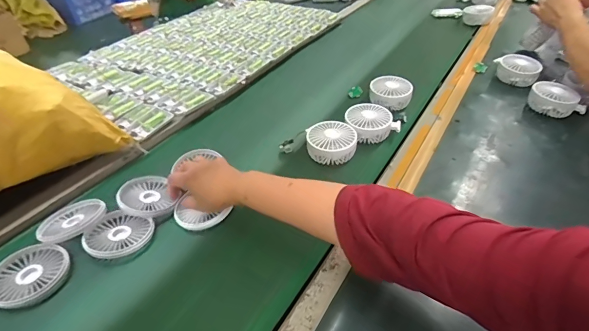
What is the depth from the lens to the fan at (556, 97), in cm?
74.2
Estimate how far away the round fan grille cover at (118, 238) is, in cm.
51.4
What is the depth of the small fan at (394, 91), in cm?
76.6
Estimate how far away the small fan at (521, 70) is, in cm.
83.0
